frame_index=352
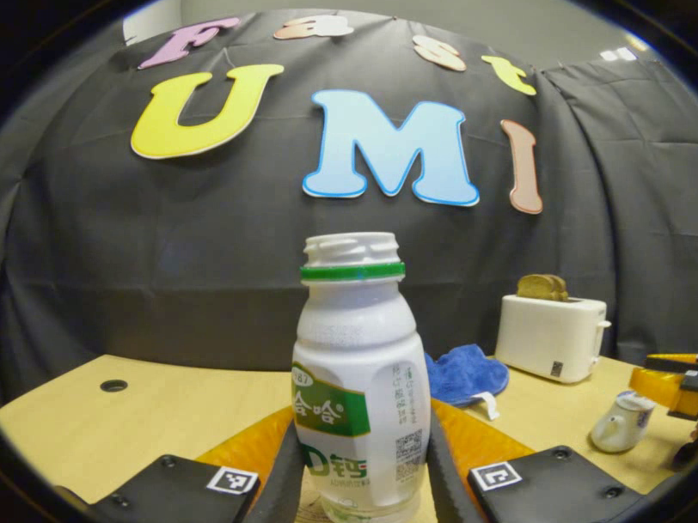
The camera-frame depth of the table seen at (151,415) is 260 mm.
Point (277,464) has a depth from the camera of 70 mm.
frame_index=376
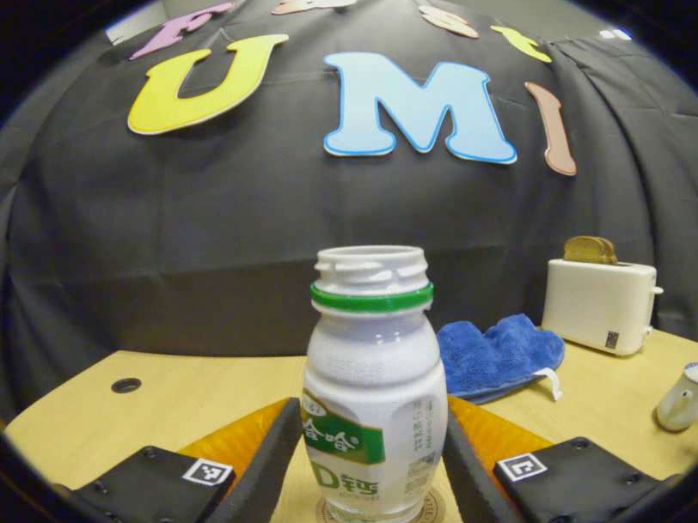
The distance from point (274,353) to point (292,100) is 505 mm.
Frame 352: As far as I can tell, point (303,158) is 488 mm from the camera.
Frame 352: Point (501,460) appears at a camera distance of 59 mm.
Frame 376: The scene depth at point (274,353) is 437 mm.
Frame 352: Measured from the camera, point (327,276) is 90 mm away.
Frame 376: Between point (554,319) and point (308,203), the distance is 520 mm.
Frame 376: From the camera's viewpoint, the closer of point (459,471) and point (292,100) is point (459,471).
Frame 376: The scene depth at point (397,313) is 86 mm.
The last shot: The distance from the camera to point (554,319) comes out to 422 mm.
